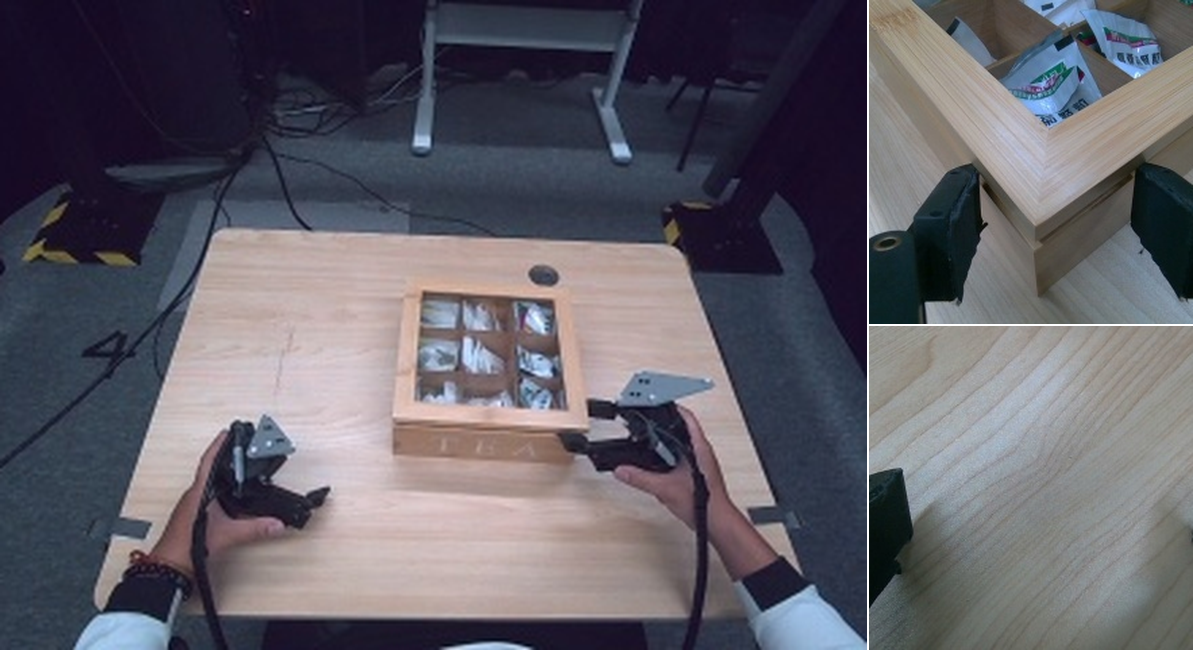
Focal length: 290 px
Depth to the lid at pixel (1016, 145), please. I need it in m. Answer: Roughly 0.082 m.
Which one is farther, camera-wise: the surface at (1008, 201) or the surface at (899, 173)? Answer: The surface at (899, 173).
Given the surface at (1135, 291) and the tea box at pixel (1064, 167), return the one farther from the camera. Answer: The surface at (1135, 291).
